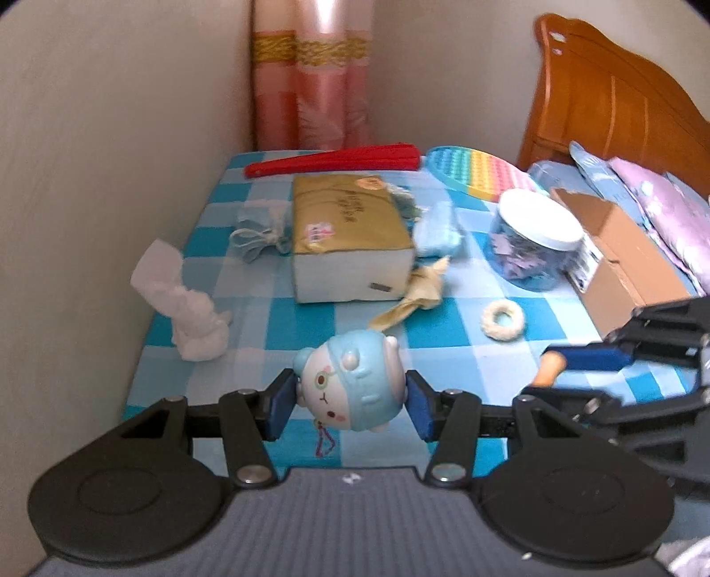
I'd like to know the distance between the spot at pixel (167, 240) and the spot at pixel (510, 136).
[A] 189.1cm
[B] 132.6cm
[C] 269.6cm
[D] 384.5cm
[B] 132.6cm
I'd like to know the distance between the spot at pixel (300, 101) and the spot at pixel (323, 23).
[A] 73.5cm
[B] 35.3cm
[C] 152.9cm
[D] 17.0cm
[D] 17.0cm
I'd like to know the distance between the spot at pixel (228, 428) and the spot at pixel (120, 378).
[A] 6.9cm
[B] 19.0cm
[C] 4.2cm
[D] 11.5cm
[B] 19.0cm
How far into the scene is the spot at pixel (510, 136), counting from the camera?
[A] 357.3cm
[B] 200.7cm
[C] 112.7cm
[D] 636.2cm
[C] 112.7cm
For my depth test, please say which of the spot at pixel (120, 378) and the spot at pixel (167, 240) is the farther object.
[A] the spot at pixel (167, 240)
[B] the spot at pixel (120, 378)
[A] the spot at pixel (167, 240)
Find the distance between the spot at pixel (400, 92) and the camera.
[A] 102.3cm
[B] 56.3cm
[A] 102.3cm
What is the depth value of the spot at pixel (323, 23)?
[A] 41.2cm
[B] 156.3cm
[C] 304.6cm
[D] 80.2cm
[A] 41.2cm
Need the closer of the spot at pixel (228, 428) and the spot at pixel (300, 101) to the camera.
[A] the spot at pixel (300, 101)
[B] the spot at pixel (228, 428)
[B] the spot at pixel (228, 428)
